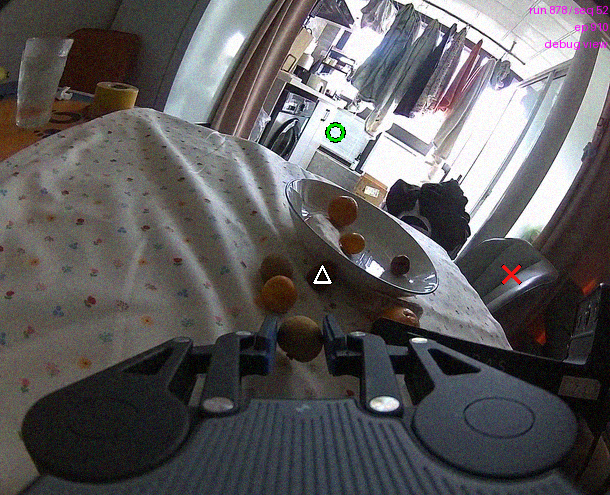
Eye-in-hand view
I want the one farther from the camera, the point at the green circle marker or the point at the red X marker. The point at the green circle marker.
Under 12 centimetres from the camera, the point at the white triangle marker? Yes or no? No.
